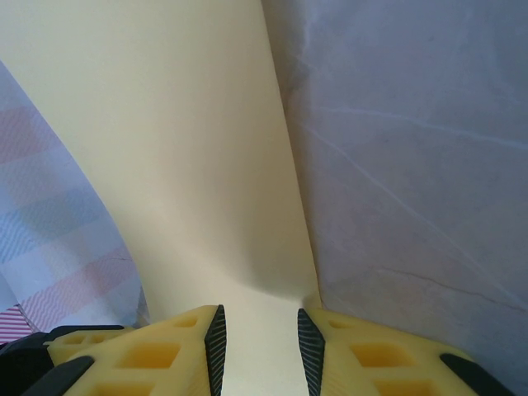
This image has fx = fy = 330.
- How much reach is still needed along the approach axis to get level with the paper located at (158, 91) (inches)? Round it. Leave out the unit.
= 1
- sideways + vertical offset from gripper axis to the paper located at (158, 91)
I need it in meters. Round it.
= left: 0.03 and up: 0.06
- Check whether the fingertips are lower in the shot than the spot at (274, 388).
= no
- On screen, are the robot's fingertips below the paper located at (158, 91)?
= yes
